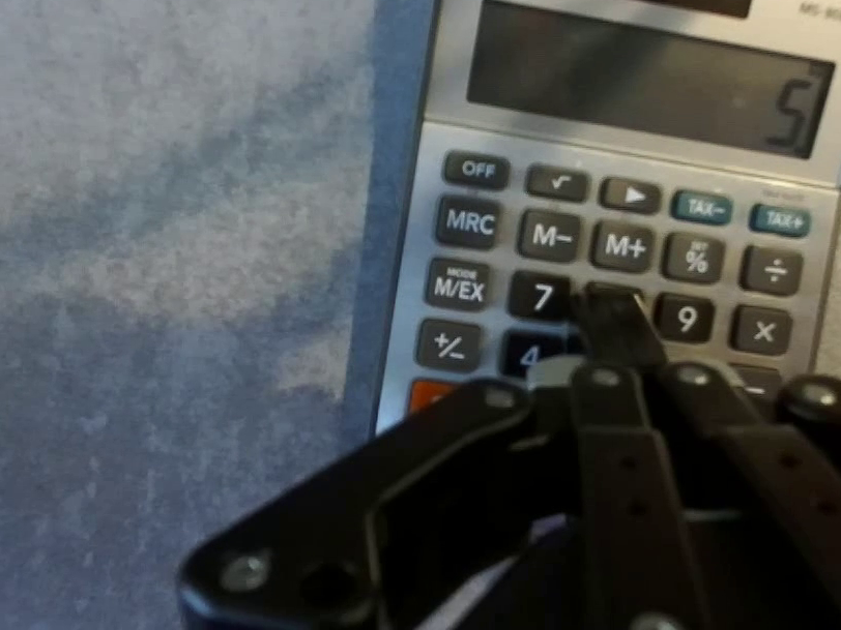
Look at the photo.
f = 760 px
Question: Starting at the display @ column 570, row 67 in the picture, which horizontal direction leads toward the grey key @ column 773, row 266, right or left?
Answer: right

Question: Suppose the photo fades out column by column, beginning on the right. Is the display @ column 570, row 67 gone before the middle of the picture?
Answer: yes

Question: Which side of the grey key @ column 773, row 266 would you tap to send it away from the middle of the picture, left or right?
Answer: left

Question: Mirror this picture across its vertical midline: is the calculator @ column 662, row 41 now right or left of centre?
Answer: left

